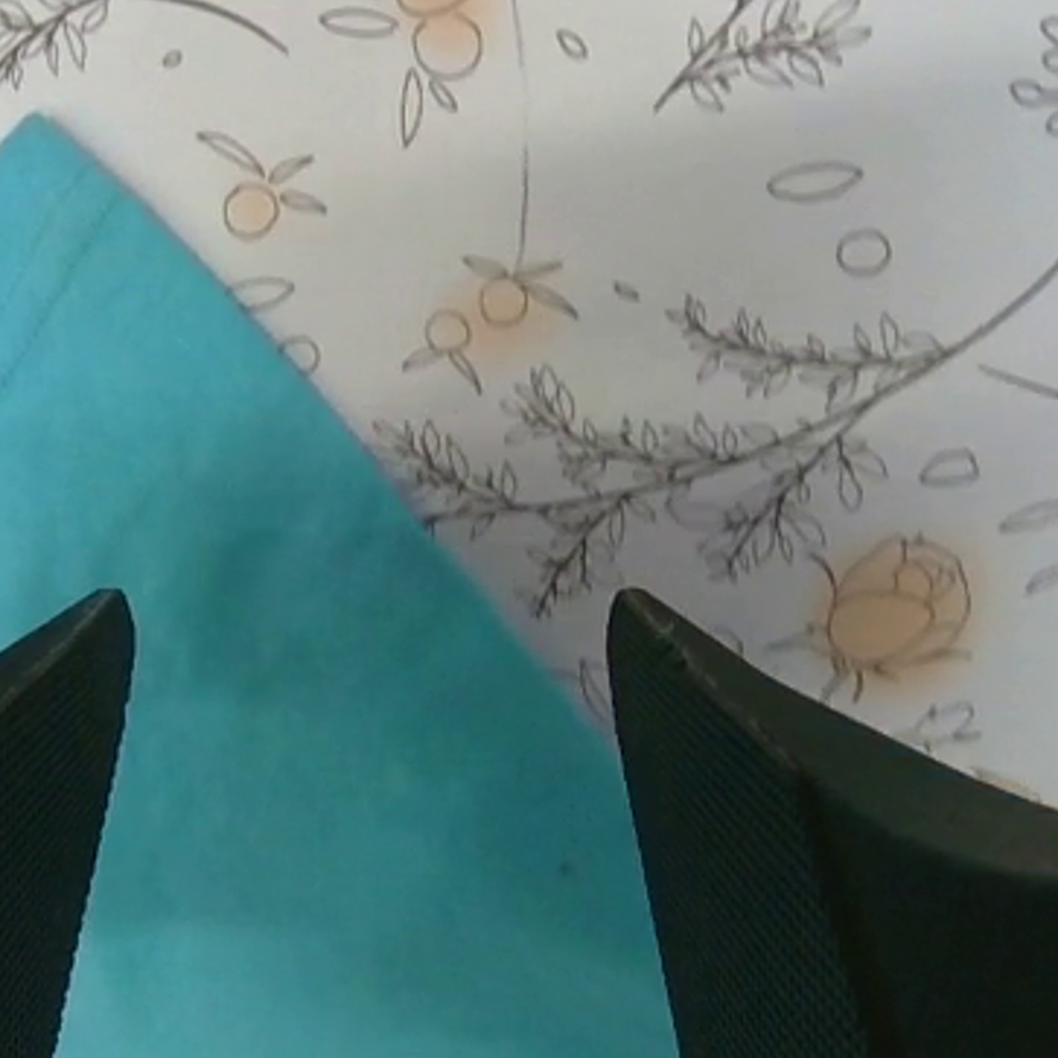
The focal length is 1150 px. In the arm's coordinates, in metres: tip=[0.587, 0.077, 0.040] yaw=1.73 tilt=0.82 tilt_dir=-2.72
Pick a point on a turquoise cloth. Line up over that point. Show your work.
Turquoise cloth: pixel (371, 937)
Going straight down, the gripper lands at: (406, 585)
Offset right in the picture ~ -0.006 m
Offset up in the picture ~ -0.056 m
Picture right, in the arm's axes = (cos(yaw), sin(yaw)) = (cos(1.73), sin(1.73)) = (-0.159, 0.987)
Picture up, in the arm's axes = (-sin(yaw), cos(yaw)) = (-0.987, -0.159)
Move = offset right * picture right + offset up * picture up = -0.006 * (-0.159, 0.987) + (-0.056) * (-0.987, -0.159) = (0.056, 0.003) m
New position = tip + move = (0.587, 0.077) + (0.056, 0.003) = (0.643, 0.080) m
Length of the move = sqrt(0.056**2 + 0.003**2) = 0.056 m
Lined up to begin with (within 0.02 m)? 0.056 >= 0.02, so no
